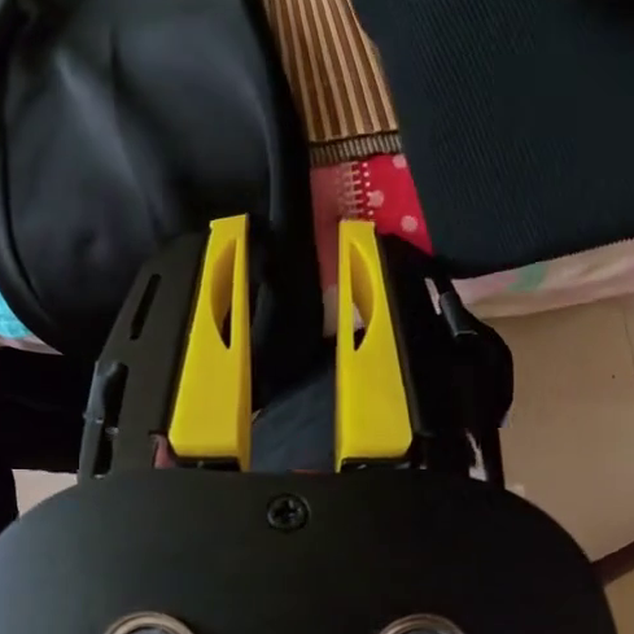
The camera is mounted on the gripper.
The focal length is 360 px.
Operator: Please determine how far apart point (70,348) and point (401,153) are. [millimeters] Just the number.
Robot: 222
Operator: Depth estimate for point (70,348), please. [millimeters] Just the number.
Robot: 194
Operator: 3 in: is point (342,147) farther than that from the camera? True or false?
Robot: true
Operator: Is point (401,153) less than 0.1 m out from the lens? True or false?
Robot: false
